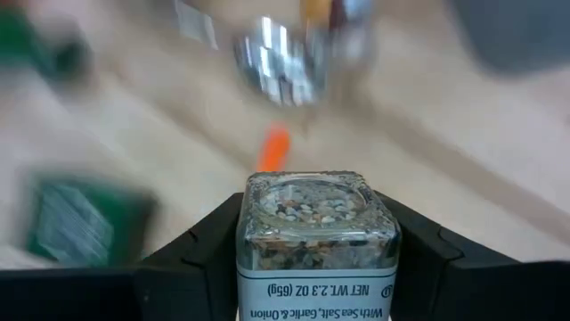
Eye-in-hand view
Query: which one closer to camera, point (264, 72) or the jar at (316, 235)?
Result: the jar at (316, 235)
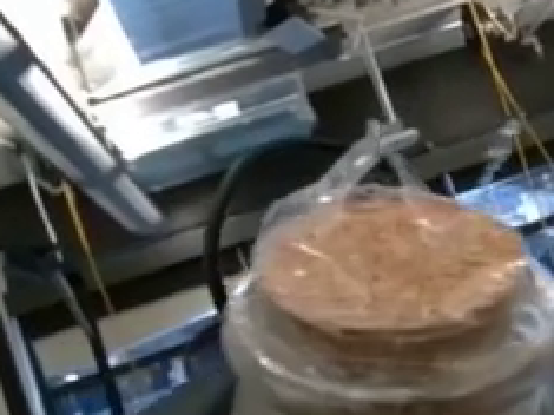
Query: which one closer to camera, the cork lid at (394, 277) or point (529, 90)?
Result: the cork lid at (394, 277)
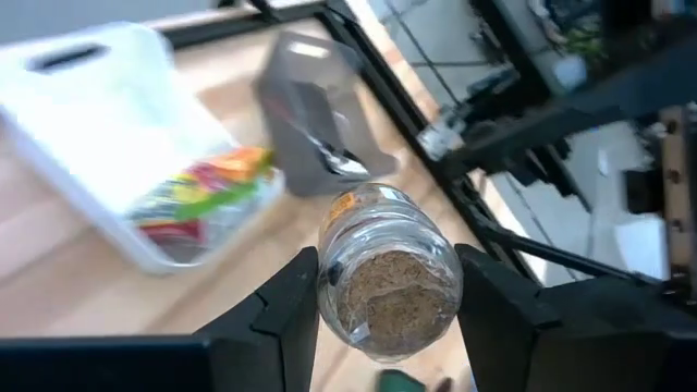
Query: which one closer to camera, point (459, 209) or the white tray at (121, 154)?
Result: the white tray at (121, 154)
